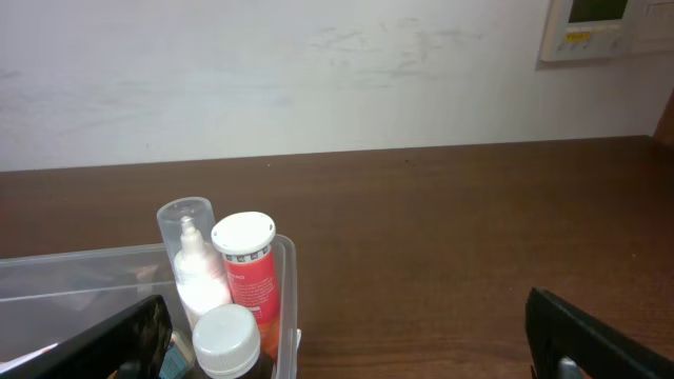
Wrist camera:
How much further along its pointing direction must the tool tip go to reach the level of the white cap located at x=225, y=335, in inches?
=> 1.7 in forward.
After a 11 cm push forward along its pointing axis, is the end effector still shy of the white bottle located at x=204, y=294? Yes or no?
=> no
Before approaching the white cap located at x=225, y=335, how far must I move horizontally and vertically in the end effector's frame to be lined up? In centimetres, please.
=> In the end effector's frame, pointing the fingers straight at the white cap located at x=225, y=335 calls for a shift of 5.0 cm to the left and 5.7 cm down.
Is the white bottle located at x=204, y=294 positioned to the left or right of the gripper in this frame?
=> Left, judging by the image.
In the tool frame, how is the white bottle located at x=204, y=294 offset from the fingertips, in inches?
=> You'd move 3.0 in to the left, 2.7 in down and 3.3 in forward.
